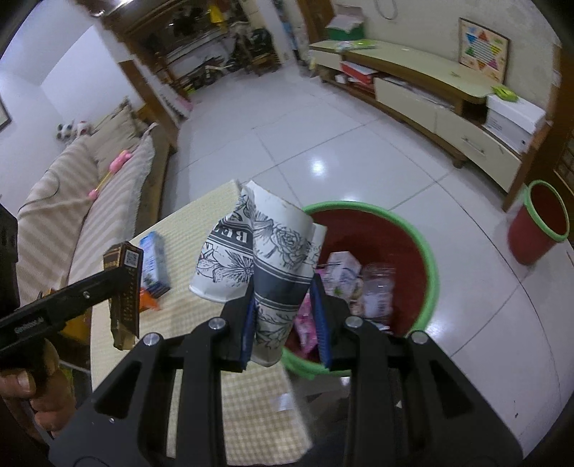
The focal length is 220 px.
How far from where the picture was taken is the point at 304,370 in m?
0.21

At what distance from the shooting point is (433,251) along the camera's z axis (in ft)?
2.19

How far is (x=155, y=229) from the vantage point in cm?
49.9

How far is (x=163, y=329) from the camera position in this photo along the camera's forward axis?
0.32m

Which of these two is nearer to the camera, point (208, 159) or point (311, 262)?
point (311, 262)

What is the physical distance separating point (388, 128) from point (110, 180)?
1.87 m

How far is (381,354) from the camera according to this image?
2.39 inches

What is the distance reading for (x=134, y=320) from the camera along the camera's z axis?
5.57 inches

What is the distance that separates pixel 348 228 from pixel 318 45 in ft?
6.04

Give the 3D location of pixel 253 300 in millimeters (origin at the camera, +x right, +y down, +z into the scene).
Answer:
(-15, 35, 101)

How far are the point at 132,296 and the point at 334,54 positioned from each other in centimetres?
173.7

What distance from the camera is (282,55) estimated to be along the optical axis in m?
2.38

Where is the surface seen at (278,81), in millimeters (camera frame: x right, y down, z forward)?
(-77, -1661, 2145)

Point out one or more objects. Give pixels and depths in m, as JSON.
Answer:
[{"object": "flattened paper cup", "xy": [258, 259], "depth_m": 0.102}]

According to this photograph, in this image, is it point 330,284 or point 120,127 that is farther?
point 120,127

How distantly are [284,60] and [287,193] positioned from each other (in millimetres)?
2553

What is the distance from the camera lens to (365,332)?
2.89 inches

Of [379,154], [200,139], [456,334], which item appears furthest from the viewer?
[200,139]
